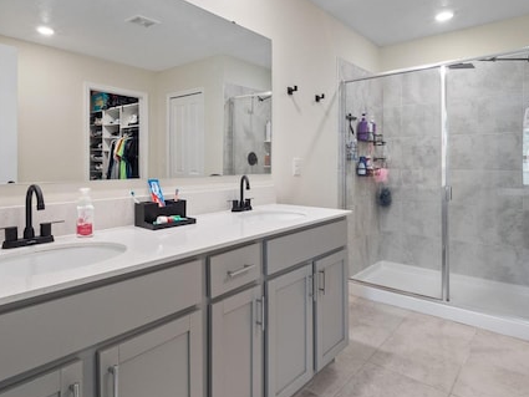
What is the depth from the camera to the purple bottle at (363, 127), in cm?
350.5
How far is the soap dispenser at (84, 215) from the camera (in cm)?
139.0
